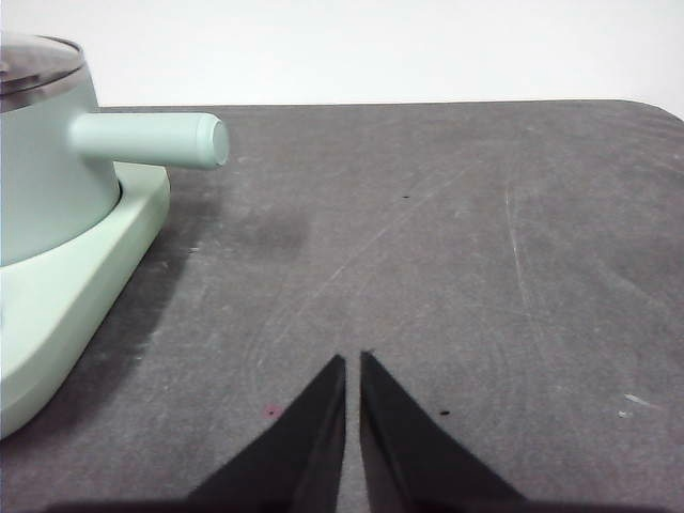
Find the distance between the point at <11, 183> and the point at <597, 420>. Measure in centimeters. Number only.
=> 32.7
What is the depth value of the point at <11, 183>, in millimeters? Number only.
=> 252
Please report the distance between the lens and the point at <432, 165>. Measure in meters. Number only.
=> 0.519
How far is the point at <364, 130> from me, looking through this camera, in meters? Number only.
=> 0.607
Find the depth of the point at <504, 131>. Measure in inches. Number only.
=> 23.7
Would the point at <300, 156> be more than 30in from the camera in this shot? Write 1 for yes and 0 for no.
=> 0
